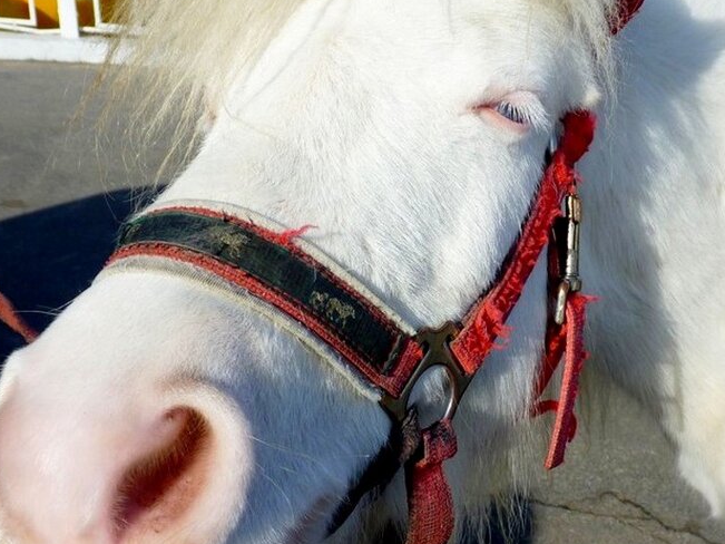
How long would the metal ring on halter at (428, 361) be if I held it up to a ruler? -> Approx. 6.4 centimeters
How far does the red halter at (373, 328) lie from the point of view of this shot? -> Approx. 55.8 centimeters
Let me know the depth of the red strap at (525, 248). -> Approx. 61.6 centimeters
